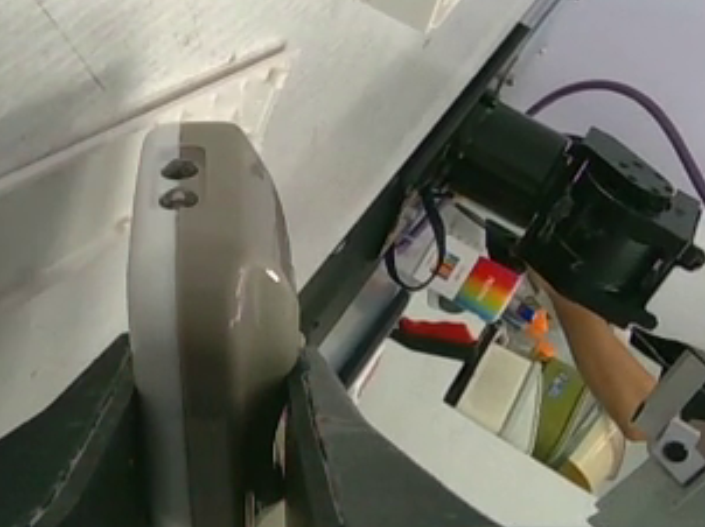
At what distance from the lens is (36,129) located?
130mm

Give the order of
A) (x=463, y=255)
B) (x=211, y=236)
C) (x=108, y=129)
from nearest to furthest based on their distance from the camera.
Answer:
1. (x=211, y=236)
2. (x=108, y=129)
3. (x=463, y=255)

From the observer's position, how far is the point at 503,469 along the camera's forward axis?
2925mm

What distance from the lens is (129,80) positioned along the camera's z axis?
0.489 ft

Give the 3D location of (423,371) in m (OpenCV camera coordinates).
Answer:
(0.224, 0.350, 3.019)

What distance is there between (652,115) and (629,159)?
1.066 feet

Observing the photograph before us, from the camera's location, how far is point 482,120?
552 mm

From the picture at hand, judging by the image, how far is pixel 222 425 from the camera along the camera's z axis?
0.120m

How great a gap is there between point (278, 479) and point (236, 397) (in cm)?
2.3

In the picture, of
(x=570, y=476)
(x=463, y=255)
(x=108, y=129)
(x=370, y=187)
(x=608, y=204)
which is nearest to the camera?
(x=108, y=129)

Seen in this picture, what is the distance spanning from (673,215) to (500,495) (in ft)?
8.166

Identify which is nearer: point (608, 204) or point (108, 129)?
point (108, 129)

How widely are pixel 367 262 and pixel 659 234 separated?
15.9 cm

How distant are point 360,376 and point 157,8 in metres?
0.712

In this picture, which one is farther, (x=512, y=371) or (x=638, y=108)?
(x=512, y=371)

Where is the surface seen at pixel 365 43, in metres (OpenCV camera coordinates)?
(0.003, -0.066, 0.276)

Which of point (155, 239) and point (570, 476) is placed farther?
point (570, 476)

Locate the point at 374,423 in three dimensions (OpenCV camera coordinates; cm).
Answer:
(6.3, 49.1, 285.3)

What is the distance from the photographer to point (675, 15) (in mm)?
785

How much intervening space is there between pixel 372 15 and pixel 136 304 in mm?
173

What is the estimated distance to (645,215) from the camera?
512 millimetres

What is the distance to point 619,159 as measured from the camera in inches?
21.29

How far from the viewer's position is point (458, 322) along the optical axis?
1.136 metres
